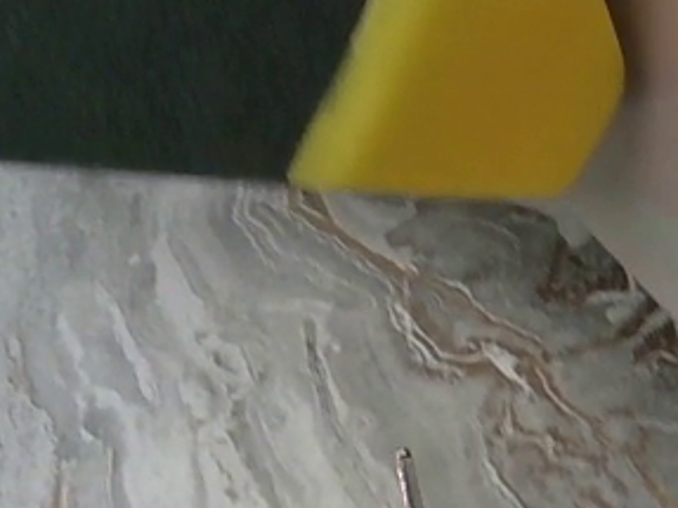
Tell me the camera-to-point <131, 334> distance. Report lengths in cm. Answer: 19.0 centimetres.
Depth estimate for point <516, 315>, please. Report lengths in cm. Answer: 16.3 centimetres.
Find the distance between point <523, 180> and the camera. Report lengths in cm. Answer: 9.0 centimetres.
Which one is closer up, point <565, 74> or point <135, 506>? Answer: Point <565, 74>.
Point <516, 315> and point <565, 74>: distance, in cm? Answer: 8.2 centimetres.
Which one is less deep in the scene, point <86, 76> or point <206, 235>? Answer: Point <86, 76>.
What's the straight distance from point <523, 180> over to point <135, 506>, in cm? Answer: 10.9 centimetres.
